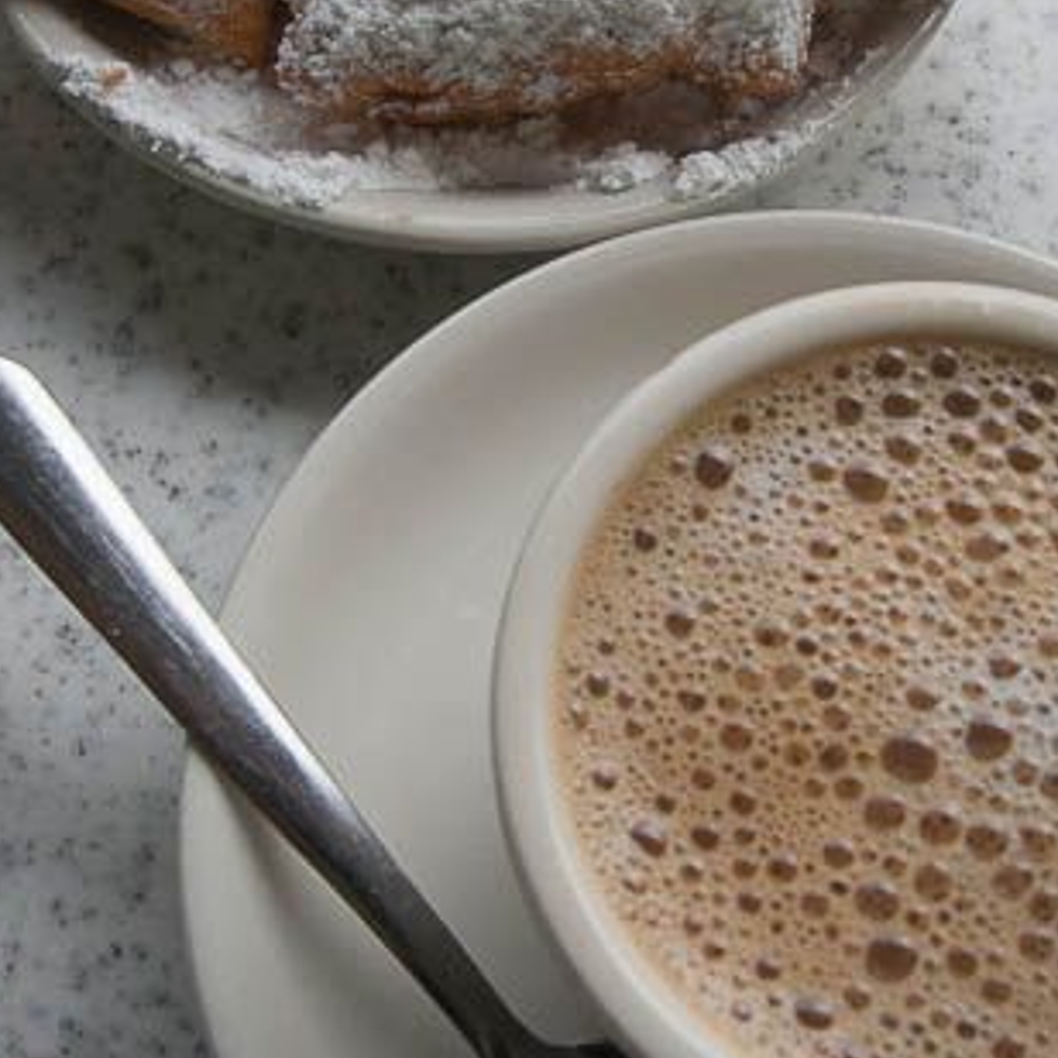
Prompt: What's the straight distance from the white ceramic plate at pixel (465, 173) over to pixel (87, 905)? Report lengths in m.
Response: 0.108

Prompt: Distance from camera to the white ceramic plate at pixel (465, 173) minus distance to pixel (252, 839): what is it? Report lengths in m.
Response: 0.054

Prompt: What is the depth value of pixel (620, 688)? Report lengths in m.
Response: 0.303

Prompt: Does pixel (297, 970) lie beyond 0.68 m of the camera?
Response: No.

